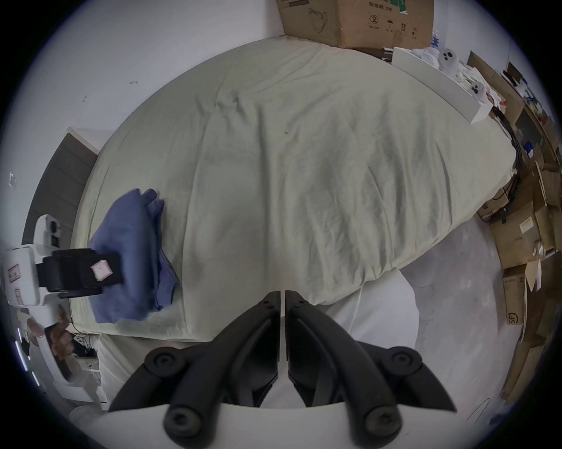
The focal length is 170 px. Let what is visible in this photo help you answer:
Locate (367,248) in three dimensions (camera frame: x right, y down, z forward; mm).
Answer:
(79, 21, 137)

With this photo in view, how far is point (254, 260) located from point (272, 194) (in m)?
0.069

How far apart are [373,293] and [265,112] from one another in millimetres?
279

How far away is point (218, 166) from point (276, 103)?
146mm

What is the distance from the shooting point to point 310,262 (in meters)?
0.143

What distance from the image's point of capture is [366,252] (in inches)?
5.36

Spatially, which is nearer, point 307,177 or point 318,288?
point 318,288

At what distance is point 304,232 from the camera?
152 mm

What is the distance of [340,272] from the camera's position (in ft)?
0.447

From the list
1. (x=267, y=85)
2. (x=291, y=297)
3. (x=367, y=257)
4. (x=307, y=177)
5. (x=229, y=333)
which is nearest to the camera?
(x=229, y=333)

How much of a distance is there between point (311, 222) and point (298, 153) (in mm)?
86

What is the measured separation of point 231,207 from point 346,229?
0.121 metres

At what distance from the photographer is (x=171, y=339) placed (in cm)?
14.4

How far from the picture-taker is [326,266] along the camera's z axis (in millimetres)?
140

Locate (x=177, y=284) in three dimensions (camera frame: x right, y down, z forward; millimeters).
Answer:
(-119, 69, 159)

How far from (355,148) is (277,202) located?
0.113 metres

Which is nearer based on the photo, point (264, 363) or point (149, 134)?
point (264, 363)

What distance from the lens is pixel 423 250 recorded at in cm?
12.9

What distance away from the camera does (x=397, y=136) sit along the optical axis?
16.5 cm

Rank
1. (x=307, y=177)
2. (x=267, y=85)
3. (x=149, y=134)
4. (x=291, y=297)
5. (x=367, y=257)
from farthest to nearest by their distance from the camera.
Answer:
(x=149, y=134) → (x=267, y=85) → (x=307, y=177) → (x=367, y=257) → (x=291, y=297)

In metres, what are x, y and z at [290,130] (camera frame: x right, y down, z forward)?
(0.013, -0.124, 0.196)

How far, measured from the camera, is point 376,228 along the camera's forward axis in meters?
0.140

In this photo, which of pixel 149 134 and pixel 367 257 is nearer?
pixel 367 257
